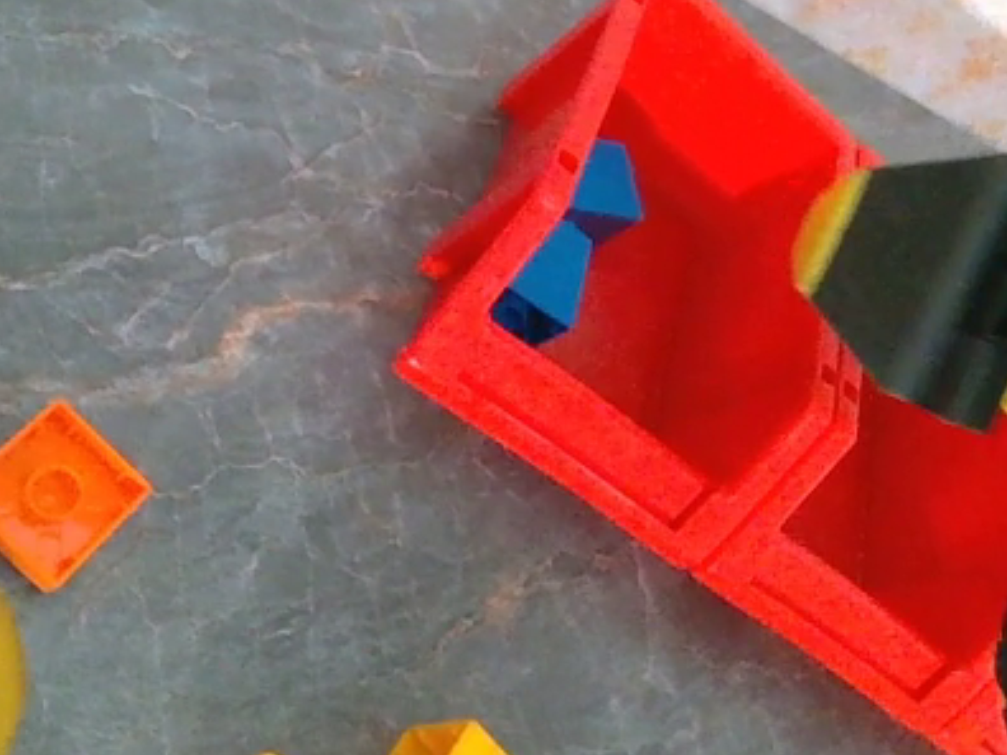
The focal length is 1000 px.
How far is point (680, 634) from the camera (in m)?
0.342
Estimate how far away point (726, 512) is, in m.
0.312
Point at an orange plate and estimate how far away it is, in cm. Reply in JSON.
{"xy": [52, 491], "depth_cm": 23.4}
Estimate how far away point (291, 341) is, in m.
0.299
